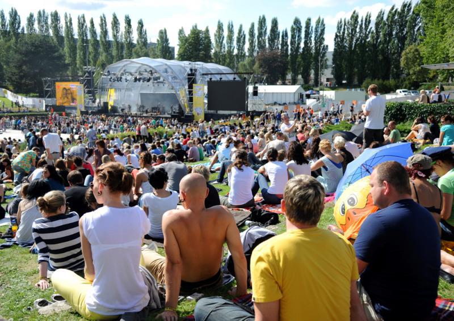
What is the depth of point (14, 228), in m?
6.340
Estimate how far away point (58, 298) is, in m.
3.658
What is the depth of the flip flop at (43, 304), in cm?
367.6
